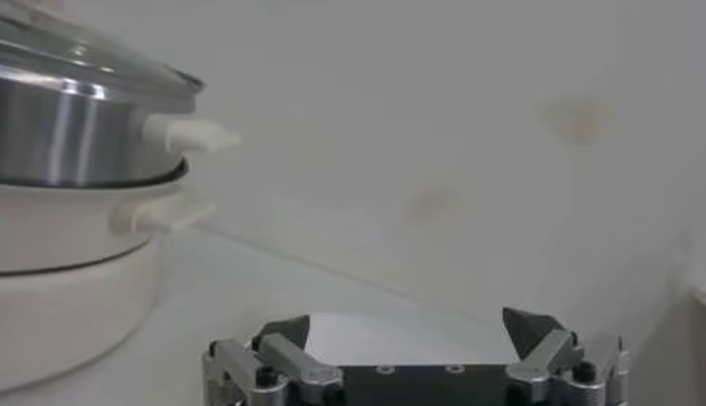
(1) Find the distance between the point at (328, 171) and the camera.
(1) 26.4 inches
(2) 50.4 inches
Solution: 1
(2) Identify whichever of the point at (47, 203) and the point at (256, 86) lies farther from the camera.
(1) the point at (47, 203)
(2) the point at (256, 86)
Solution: 2
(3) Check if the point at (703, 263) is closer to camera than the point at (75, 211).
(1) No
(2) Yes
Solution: 1
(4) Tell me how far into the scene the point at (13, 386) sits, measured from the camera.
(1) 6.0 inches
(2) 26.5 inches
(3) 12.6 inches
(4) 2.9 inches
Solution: 3
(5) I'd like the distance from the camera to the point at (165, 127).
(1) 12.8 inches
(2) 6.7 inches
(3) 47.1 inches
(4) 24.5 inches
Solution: 1
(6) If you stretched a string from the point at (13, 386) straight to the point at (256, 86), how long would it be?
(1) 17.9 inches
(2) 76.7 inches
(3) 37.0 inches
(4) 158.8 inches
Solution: 1
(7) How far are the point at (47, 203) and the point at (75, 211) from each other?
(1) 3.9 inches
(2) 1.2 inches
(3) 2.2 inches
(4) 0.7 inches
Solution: 4
